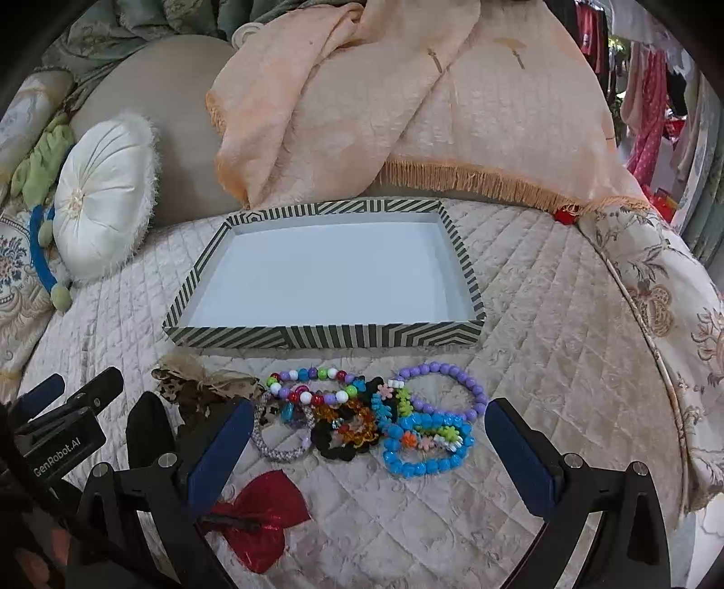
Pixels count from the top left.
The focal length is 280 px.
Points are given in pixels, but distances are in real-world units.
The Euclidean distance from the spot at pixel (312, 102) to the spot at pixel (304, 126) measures 5 centimetres.
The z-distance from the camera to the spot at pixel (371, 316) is 28 centimetres.
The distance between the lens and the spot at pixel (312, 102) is 35 centimetres.
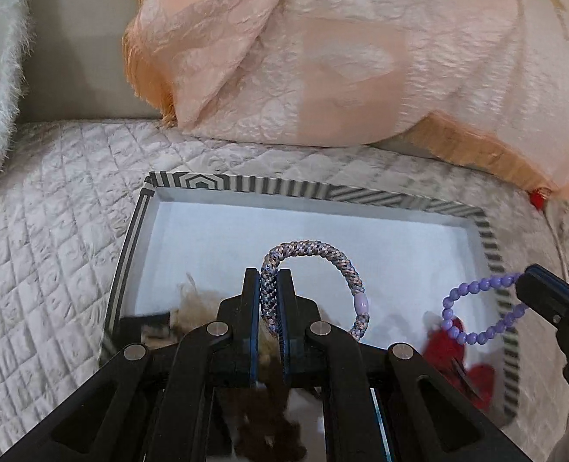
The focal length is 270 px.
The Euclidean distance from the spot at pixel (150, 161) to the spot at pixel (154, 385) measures 24 centimetres.
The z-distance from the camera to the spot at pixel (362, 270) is 21 centimetres.
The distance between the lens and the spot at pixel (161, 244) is 20 centimetres.
